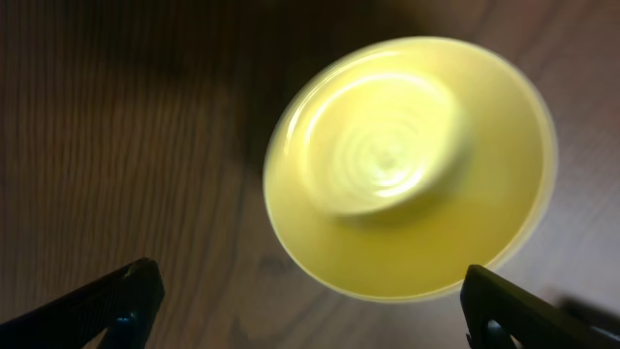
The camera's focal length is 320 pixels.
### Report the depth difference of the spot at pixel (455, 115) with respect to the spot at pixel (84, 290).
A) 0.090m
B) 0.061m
A

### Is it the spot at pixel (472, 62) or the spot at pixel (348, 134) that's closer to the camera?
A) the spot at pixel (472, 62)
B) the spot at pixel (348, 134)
A

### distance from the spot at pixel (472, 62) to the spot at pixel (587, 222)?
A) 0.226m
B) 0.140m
B

